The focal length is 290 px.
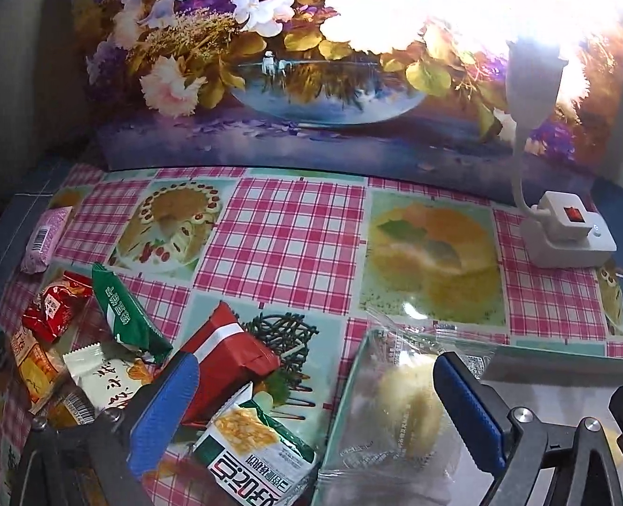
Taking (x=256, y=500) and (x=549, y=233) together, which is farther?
(x=549, y=233)

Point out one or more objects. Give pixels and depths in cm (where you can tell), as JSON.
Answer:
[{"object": "checked tablecloth", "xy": [297, 232], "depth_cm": 23.7}, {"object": "flower painting", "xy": [316, 52], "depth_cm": 19.6}, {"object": "clear-wrapped cake", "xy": [402, 401]}]

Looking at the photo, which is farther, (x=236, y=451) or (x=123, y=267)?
(x=123, y=267)

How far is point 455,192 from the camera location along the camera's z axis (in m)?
0.247

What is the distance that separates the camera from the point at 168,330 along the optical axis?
0.657 ft

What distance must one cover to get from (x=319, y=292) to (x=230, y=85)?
20.3cm

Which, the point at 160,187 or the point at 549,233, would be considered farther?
the point at 160,187

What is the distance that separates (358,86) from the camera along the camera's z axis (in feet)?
0.683

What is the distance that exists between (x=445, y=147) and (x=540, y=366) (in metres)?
0.192

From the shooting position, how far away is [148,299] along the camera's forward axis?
0.710ft

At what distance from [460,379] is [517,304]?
152mm

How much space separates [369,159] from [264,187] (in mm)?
102

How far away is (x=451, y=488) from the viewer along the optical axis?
11.9 cm

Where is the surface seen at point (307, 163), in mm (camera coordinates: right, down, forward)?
(-4, -87, 270)

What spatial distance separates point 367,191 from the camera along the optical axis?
25.4cm

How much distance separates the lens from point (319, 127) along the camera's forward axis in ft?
0.793

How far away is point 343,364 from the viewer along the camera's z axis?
0.177 m

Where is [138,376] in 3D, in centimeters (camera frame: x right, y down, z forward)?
(-12.1, 8.4, 16.1)
